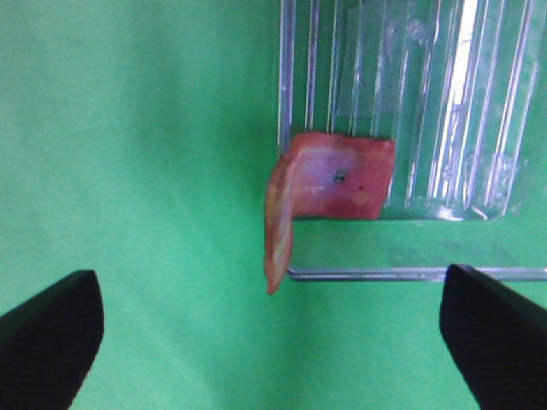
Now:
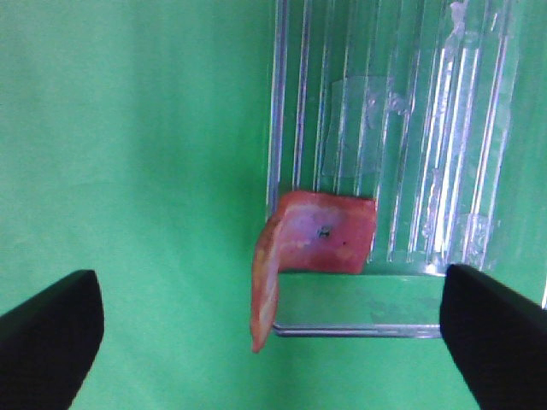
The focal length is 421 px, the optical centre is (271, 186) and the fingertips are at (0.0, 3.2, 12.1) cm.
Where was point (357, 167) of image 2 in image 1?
[374, 105]
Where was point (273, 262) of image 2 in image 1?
[287, 203]
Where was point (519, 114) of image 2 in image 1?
out of view
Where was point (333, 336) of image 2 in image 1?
[350, 280]
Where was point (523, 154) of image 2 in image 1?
out of view
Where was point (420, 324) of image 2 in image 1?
[441, 267]
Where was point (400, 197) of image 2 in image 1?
[420, 137]
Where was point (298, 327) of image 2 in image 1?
[313, 272]
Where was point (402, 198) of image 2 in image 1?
[423, 138]
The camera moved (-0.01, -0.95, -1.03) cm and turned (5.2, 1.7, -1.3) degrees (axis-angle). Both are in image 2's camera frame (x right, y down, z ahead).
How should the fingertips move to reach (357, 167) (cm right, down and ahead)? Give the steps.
Same point in image 1: (374, 105)
Lens distortion: small
Corrected for the turn = (374, 105) rotated by (-5.2, -1.7, 1.3) degrees = (361, 147)
Shift in y = 147 - 167 = -20 px
Pixels from centre = 147 - 186 = -39 px
Depth = (focal length × move down - pixels from centre × move ahead) / shift = (421 × (-0.95) - (-39) × (-1.03)) / (-20) = (-399.95 - 40.17) / (-20) = -440.12 / (-20) = 22.0 cm
Right of the camera = (x - centre x) × depth / focal length = (357 - 271) × 22.0 / 421 = 4.5 cm
Down from the camera = (y - centre y) × depth / focal length = (167 - 186) × 22.0 / 421 = -1.0 cm
From the fingertips = (right, down, depth) - fingertips = (4.5, -1.0, 22.0) - (0.0, 3.2, 12.1) = (4.5, -4.2, 9.9) cm
Would the fingertips close on that exact spot? no
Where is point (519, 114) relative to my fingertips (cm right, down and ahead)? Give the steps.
Same point in image 1: out of view, so can't triangulate
Estimated depth ≈ 22.2 cm
Right of the camera ≈ 12.9 cm
Down from the camera ≈ -3.8 cm
From the fingertips = (right, down, depth) - fingertips = (12.9, -3.8, 22.2) - (0.0, 3.2, 12.1) = (12.9, -7.0, 10.1) cm
Would the fingertips close on that exact spot? no
